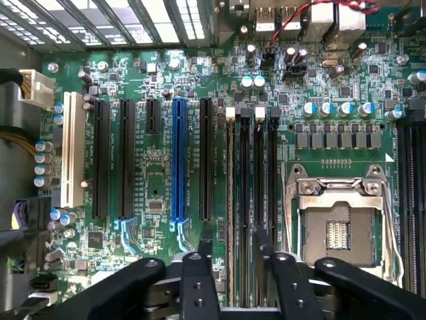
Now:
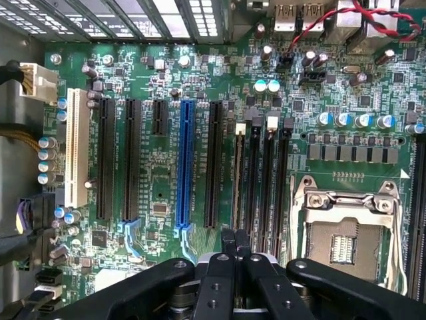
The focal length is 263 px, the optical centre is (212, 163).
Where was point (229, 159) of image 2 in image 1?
[221, 152]
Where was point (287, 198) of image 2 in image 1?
[279, 187]
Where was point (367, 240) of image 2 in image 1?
[360, 223]
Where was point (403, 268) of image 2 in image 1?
[397, 250]
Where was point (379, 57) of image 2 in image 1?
[354, 51]
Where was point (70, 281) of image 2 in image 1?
[66, 286]
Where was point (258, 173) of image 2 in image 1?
[250, 164]
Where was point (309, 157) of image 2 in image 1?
[298, 146]
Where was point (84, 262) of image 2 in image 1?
[80, 265]
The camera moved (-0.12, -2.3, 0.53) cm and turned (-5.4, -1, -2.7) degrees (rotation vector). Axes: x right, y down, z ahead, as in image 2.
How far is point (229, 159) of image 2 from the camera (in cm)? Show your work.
In image 1: (221, 152)
Lens distortion: small
Corrected for the turn = (221, 152) rotated by (5.4, 1, 2.7) degrees = (227, 128)
Disparity in y = 128 − 159 = -31 px
Pixels from centre = 128 − 163 = -35 px
Depth = (focal length × move down − pixels from centre × move ahead) / disparity = (263 × (-2.3) − (-35) × 0.53) / (-31) = (-604.9 − (-18.55)) / (-31) = -586.35 / (-31) = 18.9 cm
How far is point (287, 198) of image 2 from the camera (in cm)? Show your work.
In image 1: (279, 187)
Lens distortion: small
Corrected for the turn = (279, 187) rotated by (5.4, 1, 2.7) degrees = (283, 165)
Disparity in y = 165 − 198 = -33 px
Pixels from centre = 165 − 163 = 2 px
Depth = (focal length × move down − pixels from centre × move ahead) / disparity = (263 × (-2.3) − 2 × 0.53) / (-33) = (-604.9 − 1.06) / (-33) = -605.96 / (-33) = 18.4 cm
